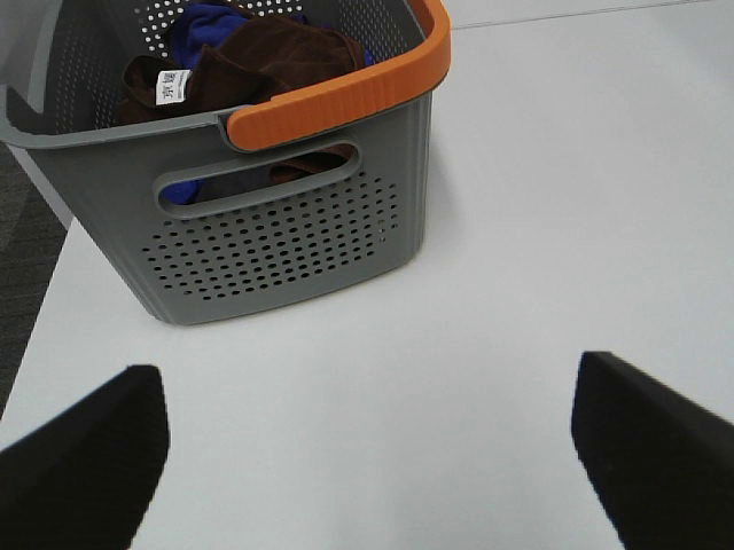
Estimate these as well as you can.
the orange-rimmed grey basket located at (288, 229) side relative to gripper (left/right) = left
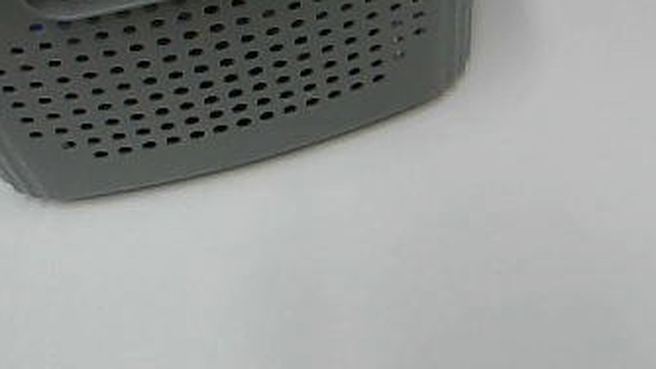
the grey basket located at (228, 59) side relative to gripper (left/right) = left
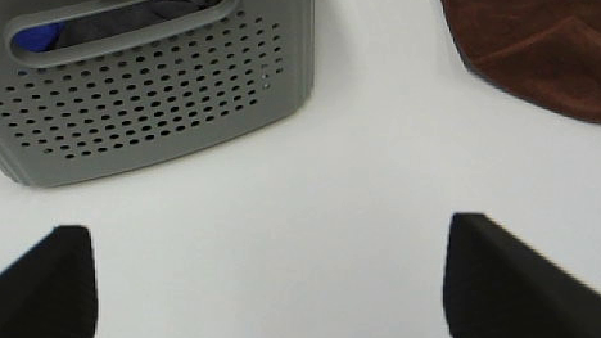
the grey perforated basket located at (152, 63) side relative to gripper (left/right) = left
